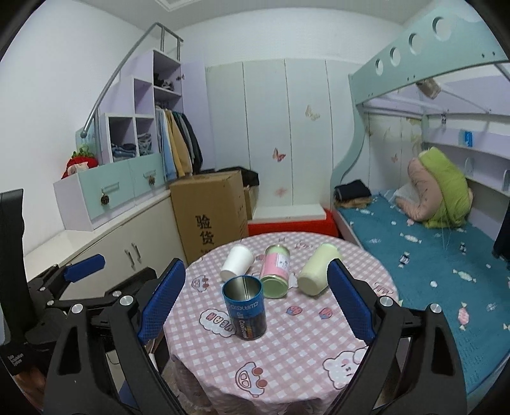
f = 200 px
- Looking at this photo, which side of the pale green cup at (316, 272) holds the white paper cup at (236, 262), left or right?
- left
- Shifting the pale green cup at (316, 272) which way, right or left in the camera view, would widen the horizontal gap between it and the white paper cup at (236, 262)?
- right
